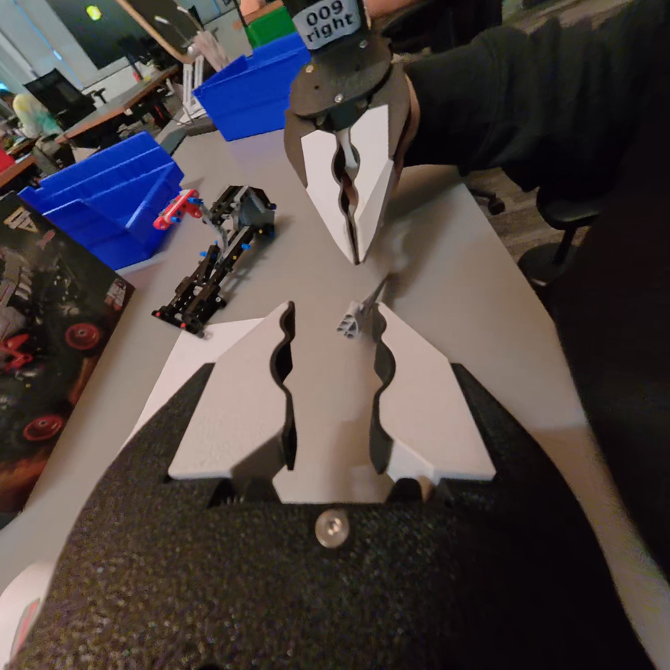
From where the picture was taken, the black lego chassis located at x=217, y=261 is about 30.3 centimeters away.
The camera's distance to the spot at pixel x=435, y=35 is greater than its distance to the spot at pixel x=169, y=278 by 40.1 centimeters.
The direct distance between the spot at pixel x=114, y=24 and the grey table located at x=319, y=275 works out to 629.0 centimeters.
